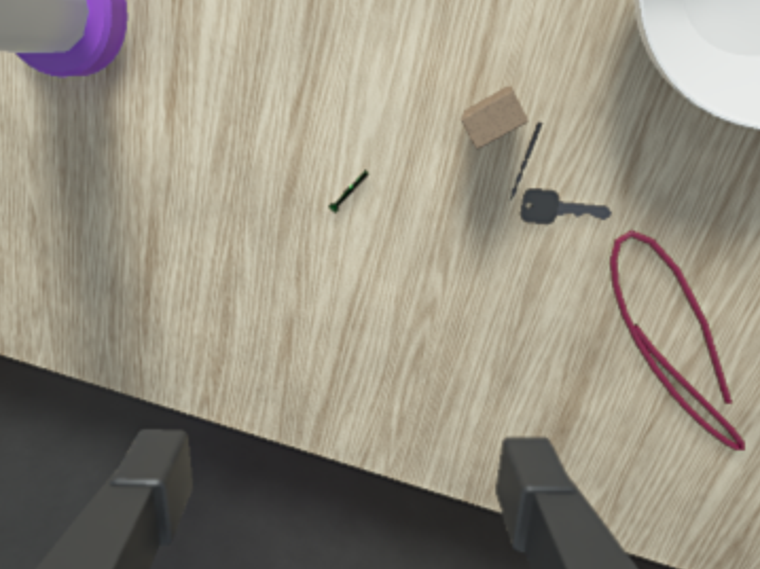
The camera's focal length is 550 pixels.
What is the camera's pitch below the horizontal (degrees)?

66

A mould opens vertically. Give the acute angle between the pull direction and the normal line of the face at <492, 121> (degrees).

0

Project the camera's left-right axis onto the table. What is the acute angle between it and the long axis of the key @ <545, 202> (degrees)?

4

